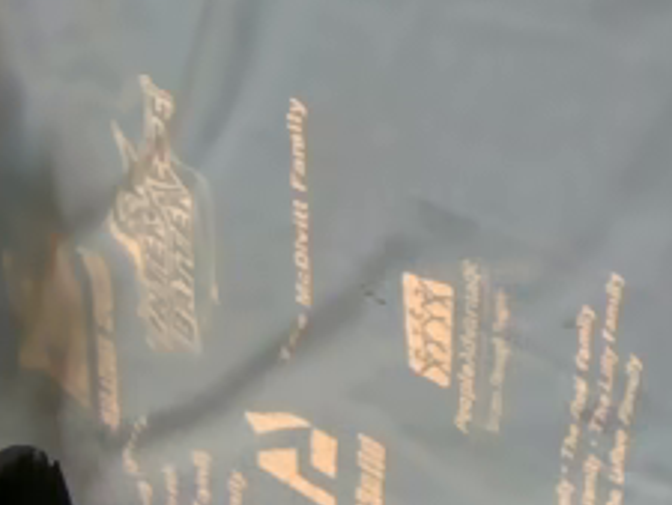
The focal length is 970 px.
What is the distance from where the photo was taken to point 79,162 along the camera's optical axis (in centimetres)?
42.8

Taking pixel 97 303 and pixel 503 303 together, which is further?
pixel 97 303

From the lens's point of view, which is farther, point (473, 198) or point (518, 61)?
point (473, 198)

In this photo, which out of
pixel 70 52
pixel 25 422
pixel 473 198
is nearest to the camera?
pixel 473 198

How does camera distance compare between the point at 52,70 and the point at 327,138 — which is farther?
the point at 52,70

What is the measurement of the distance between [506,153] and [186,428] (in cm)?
22.5

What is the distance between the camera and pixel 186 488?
461mm

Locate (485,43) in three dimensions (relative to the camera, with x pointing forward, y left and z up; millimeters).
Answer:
(268, -42, 59)

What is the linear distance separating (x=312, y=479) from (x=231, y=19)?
180 mm

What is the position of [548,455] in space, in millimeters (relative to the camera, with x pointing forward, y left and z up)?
(308, -68, -64)

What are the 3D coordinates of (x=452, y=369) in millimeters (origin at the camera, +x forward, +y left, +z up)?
(323, -39, -38)

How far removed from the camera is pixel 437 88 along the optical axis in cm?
28.5

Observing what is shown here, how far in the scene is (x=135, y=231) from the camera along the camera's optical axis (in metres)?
0.418

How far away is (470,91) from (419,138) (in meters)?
0.026

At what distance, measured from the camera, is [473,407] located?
1.059 ft

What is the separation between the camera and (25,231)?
477 mm

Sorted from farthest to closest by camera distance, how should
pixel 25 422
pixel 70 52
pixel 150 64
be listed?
pixel 25 422 → pixel 70 52 → pixel 150 64

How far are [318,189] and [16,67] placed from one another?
0.565ft

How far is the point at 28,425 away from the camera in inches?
21.37

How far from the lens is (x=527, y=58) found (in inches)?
10.26

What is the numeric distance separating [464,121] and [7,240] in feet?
0.924

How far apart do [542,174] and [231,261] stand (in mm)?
149

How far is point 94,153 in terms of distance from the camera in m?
0.419
